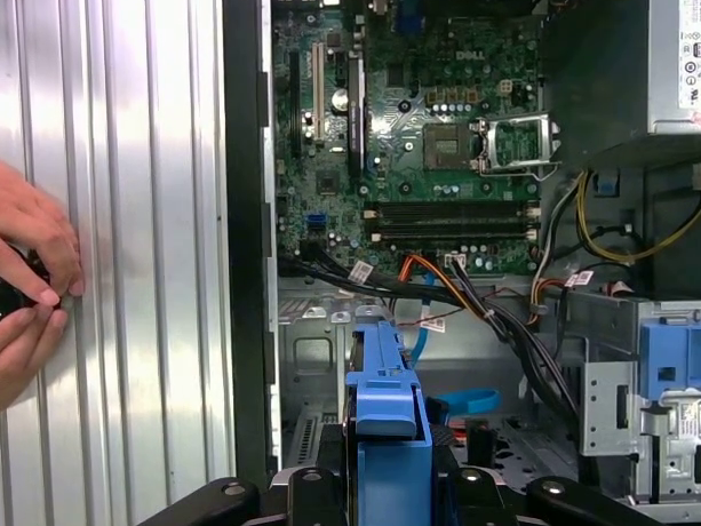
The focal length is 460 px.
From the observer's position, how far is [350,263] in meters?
0.418

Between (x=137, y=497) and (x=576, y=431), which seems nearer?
(x=576, y=431)

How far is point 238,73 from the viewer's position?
259mm

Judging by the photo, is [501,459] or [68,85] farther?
[68,85]

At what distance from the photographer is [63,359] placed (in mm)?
438

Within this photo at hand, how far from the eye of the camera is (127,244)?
1.430 feet

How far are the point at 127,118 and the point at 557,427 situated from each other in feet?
1.598

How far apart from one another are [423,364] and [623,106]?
27.1 centimetres

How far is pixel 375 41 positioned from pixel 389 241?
0.599ft

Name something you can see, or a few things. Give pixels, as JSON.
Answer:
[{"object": "looped blue cable", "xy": [467, 400]}]

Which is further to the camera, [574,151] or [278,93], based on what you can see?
[278,93]

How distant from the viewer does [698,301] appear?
0.275m

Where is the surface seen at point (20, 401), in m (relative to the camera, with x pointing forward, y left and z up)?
(0.435, 0.320, -0.135)

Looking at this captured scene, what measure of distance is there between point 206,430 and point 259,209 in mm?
280

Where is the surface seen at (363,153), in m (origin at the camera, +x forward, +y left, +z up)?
(0.351, -0.010, 0.084)

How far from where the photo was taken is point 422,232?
412mm

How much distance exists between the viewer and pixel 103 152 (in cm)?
43.2

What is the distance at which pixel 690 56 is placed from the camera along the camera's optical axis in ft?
0.922
